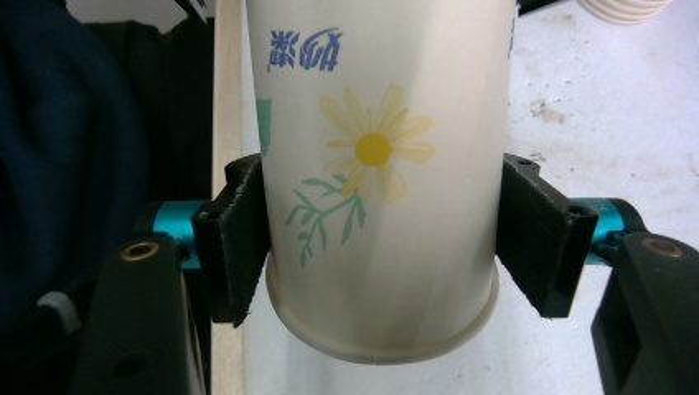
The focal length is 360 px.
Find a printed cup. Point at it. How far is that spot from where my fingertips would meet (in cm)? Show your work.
Where the fingertips would meet: at (377, 224), depth ≈ 11.2 cm
Printed cup: at (381, 73), depth ≈ 7.0 cm
Ahead = object depth - fingertip depth = 7.0 - 11.2 = -4.2 cm
Right of the fingertips ≈ -0.3 cm
Down from the fingertips ≈ -3.3 cm
Distance = √(ahead² + right² + down²) = √((-4.2)² + (-0.3)² + (-3.3)²) = 5.3 cm
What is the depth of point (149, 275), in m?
0.063
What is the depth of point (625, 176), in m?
0.203
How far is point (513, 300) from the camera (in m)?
0.176
